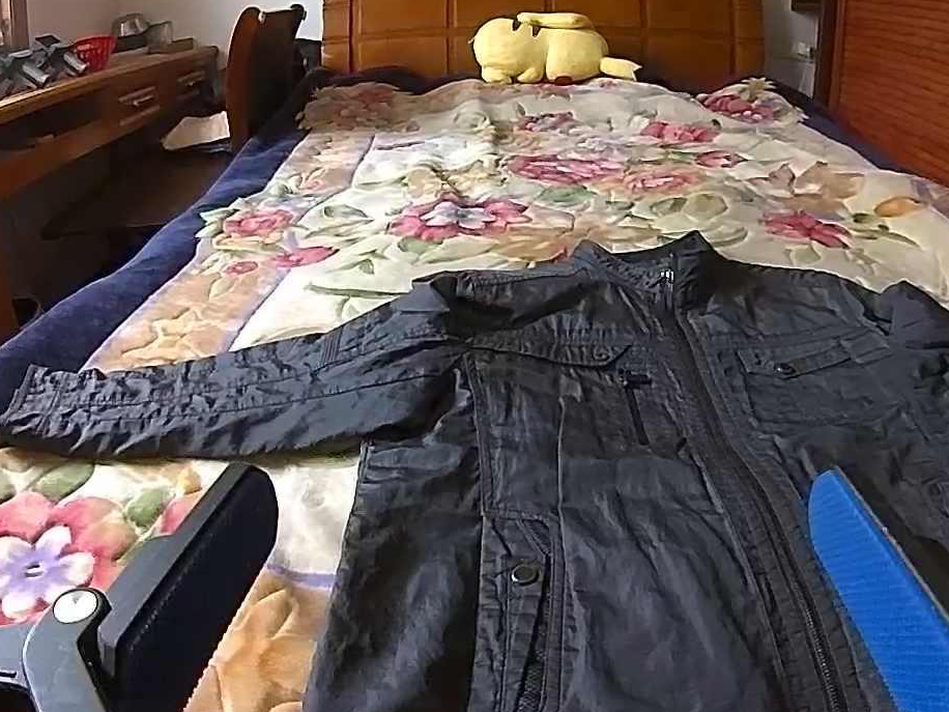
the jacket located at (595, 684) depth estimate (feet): 0.9
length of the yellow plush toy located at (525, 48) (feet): 1.2
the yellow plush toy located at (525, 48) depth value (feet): 5.5
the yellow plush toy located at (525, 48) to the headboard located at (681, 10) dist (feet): 1.9
